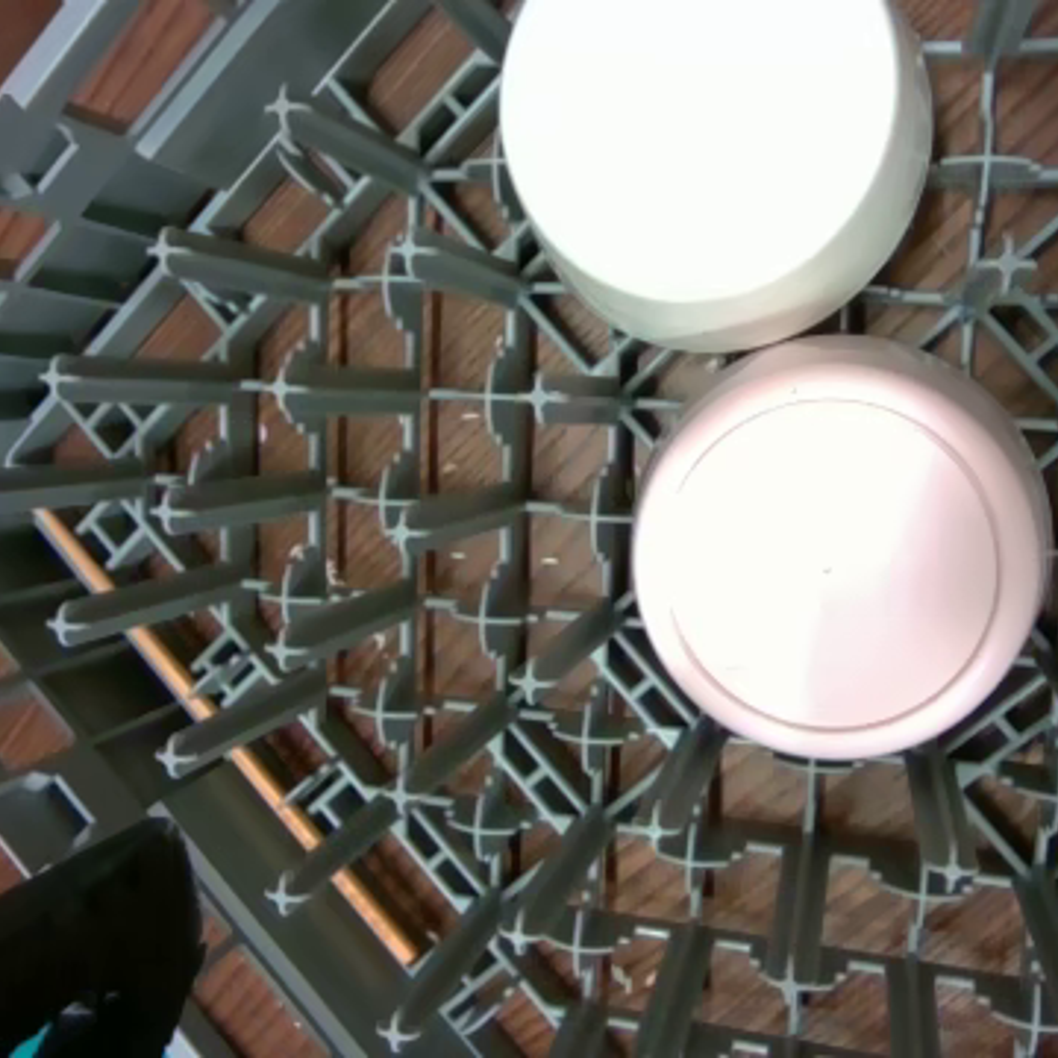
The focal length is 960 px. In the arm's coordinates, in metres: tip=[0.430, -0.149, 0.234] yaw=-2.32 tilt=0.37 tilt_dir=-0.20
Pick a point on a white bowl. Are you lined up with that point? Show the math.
White bowl: at (841, 556)
Going straight down, the gripper lands at: (764, 599)
Gap right in the picture ≈ 0.018 m
Gap up in the picture ≈ 0.011 m
Picture right, in the arm's axes = (cos(yaw), sin(yaw)) = (cos(-2.32), sin(-2.32)) = (-0.681, -0.732)
Picture up, in the arm's axes = (-sin(yaw), cos(yaw)) = (0.732, -0.681)
Move = gap right · picture right + gap up · picture up = 0.018 · (-0.681, -0.732) + 0.011 · (0.732, -0.681) = (-0.004, -0.021) m
Goal = tip + move = (0.430, -0.149) + (-0.004, -0.021) = (0.426, -0.170) m
Length of the move = √((-0.004)² + (-0.021)²) = 0.021 m
Lined up (within 0.02 m)? 0.021 ≥ 0.02, so no
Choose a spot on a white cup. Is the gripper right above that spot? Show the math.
White cup: at (709, 119)
Going straight down, the gripper lands at: (764, 599)
Gap right in the picture ≈ -0.015 m
Gap up in the picture ≈ 0.116 m
Picture right, in the arm's axes = (cos(yaw), sin(yaw)) = (cos(-2.32), sin(-2.32)) = (-0.681, -0.732)
Picture up, in the arm's axes = (-sin(yaw), cos(yaw)) = (0.732, -0.681)
Move = gap right · picture right + gap up · picture up = -0.015 · (-0.681, -0.732) + 0.116 · (0.732, -0.681) = (0.095, -0.068) m
Goal = tip + move = (0.430, -0.149) + (0.095, -0.068) = (0.525, -0.217) m
Length of the move = √(0.095² + (-0.068)²) = 0.117 m
Lined up (within 0.02 m)? 0.117 ≥ 0.02, so no
